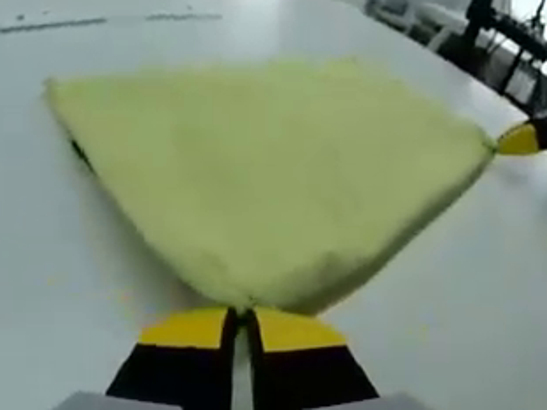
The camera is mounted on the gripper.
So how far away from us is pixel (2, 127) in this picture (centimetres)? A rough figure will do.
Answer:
approx. 19 cm
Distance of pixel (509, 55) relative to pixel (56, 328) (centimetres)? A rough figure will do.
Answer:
approx. 223 cm
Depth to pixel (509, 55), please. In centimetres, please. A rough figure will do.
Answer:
approx. 164 cm
